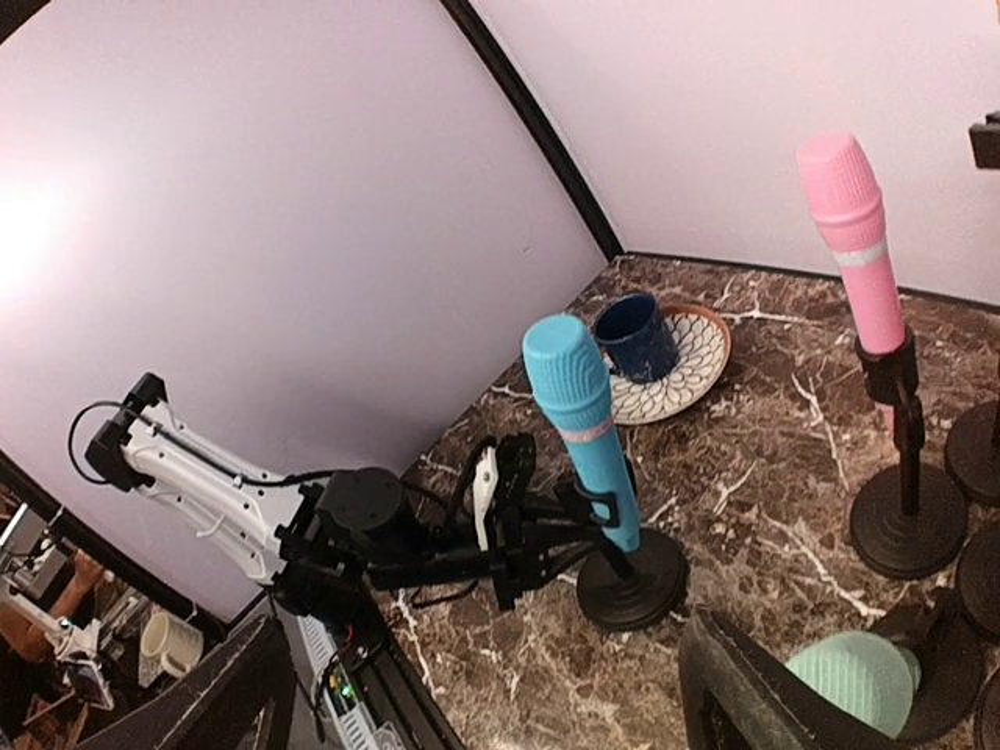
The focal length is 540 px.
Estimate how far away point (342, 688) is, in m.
0.577
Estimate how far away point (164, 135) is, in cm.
60.2
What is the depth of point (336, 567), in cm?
42.7
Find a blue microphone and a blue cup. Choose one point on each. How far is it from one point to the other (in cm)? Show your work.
Blue microphone: at (564, 363), depth ≈ 27.3 cm
Blue cup: at (633, 336), depth ≈ 61.1 cm
Difference in the image plane ≈ 13.8 cm
Depth difference = 61.1 - 27.3 = 33.8 cm
Straight-line distance = √(difference in the image plane² + depth difference²) = √(13.8² + 33.8²) = 36.5 cm
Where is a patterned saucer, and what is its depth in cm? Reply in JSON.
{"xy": [703, 339], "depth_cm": 64.9}
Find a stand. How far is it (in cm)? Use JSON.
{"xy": [908, 514], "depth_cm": 33.6}
